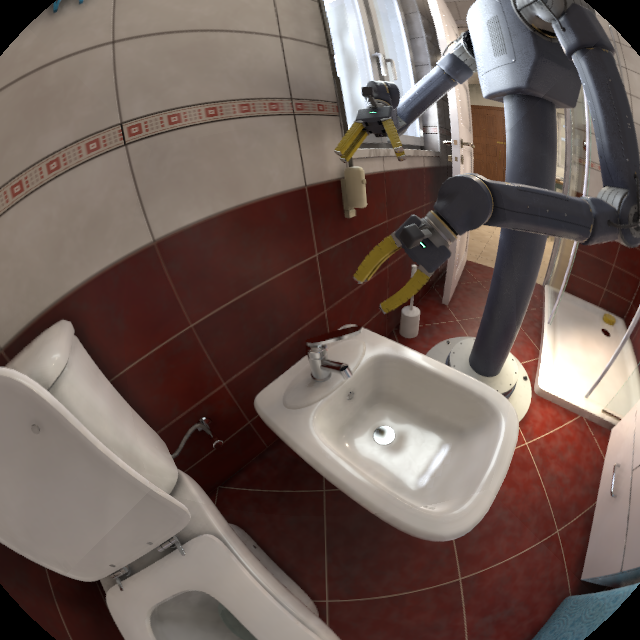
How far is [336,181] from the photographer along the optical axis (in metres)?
0.651

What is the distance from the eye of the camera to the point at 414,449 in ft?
1.784

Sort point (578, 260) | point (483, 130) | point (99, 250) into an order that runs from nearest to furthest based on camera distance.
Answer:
point (99, 250), point (578, 260), point (483, 130)

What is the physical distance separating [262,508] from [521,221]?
1.008m

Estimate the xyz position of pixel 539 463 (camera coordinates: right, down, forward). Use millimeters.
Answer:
(817, 534, 561)

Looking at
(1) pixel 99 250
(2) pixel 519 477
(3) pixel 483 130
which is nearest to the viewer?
(1) pixel 99 250

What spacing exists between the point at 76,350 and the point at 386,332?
122.5 centimetres

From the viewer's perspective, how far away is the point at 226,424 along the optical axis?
66.8cm

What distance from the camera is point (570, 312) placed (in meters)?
1.094

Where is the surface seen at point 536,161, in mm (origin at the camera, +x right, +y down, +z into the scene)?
(519, -380, 350)

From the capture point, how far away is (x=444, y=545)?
467 millimetres

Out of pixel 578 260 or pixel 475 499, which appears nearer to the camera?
pixel 475 499

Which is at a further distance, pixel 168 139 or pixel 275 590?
pixel 168 139

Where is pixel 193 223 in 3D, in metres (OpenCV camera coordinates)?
(-0.250, -0.191, 0.426)

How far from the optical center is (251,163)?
18.02 inches

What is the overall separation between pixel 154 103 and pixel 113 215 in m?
0.223

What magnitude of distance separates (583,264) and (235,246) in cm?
214.7

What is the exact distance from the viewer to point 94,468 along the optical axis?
0.181 meters

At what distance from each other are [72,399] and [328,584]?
785 mm

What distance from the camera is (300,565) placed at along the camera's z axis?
49.1 centimetres

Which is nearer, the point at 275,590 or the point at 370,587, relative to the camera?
the point at 275,590

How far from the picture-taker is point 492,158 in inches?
138.16

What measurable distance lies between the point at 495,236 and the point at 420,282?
280.1cm
